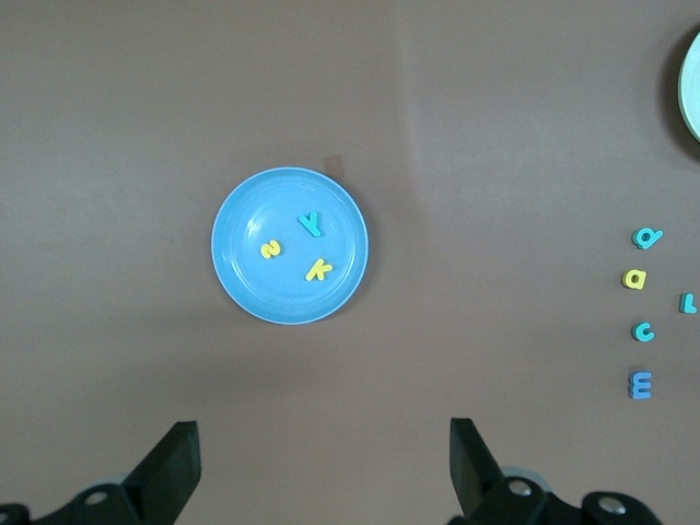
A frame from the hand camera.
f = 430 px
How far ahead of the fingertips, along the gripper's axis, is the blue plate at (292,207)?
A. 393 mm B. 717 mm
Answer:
A
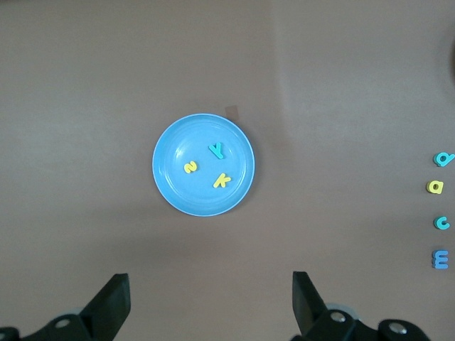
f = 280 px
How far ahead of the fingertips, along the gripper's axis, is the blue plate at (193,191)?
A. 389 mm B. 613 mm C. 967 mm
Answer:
A
